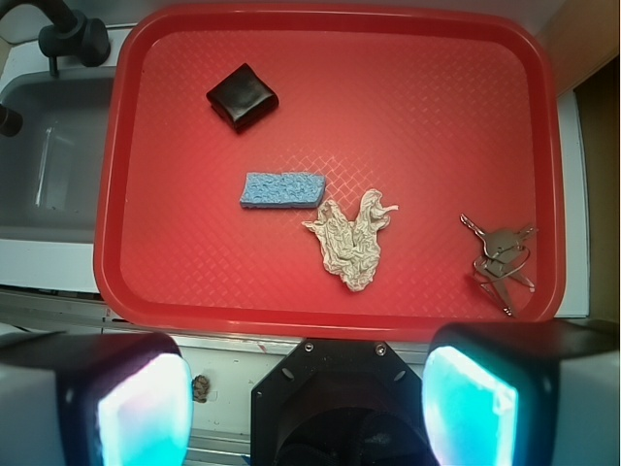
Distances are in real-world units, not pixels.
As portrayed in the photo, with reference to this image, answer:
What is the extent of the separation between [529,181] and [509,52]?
5.20 inches

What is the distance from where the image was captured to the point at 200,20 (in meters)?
0.306

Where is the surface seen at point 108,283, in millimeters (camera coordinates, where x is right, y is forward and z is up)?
(-163, 272, -40)

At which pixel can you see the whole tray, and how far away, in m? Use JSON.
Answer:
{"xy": [147, 301], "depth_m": 0.283}

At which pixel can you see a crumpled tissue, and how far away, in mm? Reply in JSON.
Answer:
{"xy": [353, 244], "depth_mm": 259}

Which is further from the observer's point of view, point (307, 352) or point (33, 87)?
point (33, 87)

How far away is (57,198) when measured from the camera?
300 mm

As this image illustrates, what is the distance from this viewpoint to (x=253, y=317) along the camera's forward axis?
27.0 centimetres

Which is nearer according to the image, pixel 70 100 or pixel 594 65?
pixel 594 65

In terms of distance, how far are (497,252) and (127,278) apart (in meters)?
0.329

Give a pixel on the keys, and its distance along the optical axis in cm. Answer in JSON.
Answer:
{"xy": [500, 255], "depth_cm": 27.1}

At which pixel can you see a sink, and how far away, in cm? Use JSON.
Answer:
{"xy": [48, 164], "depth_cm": 30.4}

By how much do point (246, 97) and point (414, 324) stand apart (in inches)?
9.65

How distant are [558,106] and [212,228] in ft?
1.169

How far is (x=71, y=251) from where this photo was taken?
293 millimetres

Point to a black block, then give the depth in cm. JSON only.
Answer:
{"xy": [241, 95], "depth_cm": 28.4}

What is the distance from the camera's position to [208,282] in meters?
0.283

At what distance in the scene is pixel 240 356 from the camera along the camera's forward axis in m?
0.277

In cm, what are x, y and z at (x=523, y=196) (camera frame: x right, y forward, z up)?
(20.9, 28.1, 3.8)

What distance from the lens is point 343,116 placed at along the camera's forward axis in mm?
295

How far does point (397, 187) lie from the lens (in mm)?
286

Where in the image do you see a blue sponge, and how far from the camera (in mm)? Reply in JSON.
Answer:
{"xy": [282, 188], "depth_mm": 272}
